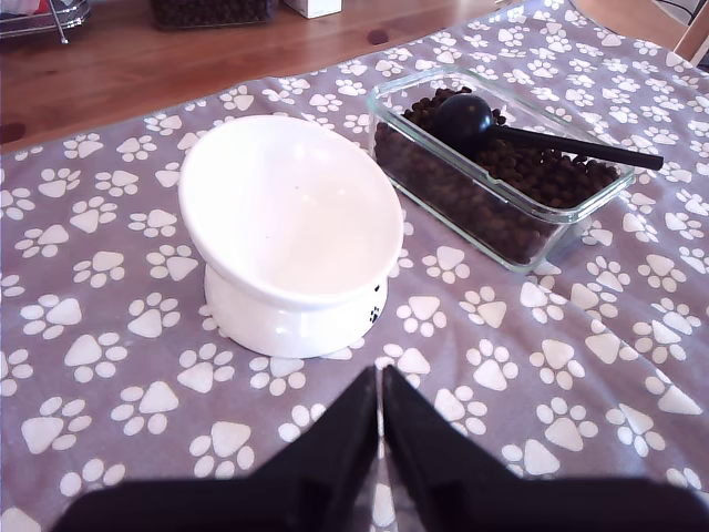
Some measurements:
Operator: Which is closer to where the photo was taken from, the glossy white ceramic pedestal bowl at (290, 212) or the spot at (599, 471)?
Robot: the spot at (599, 471)
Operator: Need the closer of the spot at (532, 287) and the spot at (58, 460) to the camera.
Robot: the spot at (58, 460)
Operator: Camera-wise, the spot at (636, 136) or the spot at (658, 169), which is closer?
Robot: the spot at (658, 169)
